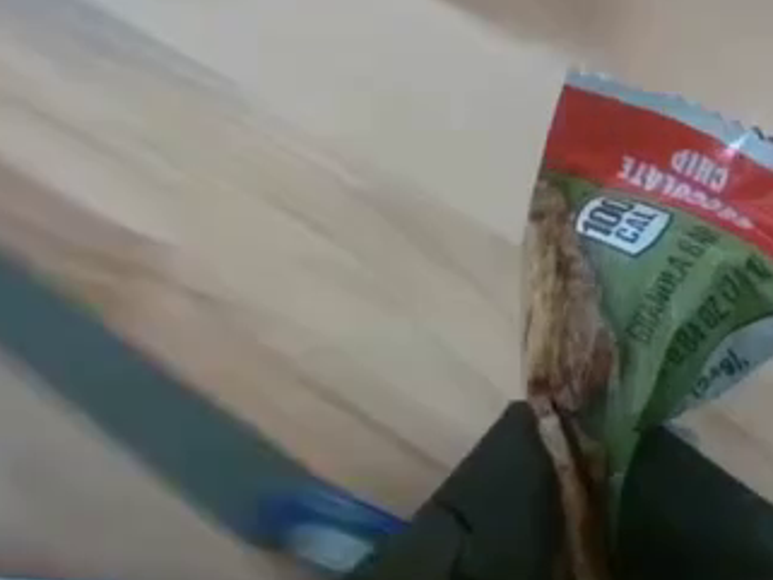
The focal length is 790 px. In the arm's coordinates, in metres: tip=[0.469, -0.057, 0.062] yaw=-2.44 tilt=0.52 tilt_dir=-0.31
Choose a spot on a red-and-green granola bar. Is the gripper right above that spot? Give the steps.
Red-and-green granola bar: pixel (685, 273)
Where the gripper would land: (632, 405)
Error right in the image ≈ 0.017 m
Error up in the image ≈ 0.020 m
Image right, in the arm's axes = (cos(yaw), sin(yaw)) = (cos(-2.44), sin(-2.44)) = (-0.764, -0.645)
Image up, in the arm's axes = (-sin(yaw), cos(yaw)) = (0.645, -0.764)
Move = error right × image right + error up × image up = 0.017 × (-0.764, -0.645) + 0.020 × (0.645, -0.764) = (0.000, -0.026) m
New position = tip + move = (0.469, -0.057) + (0.000, -0.026) = (0.469, -0.083) m
Length of the move = √(0.000² + (-0.026)²) = 0.026 m
Lined up (within 0.02 m)? 0.026 ≥ 0.02, so no
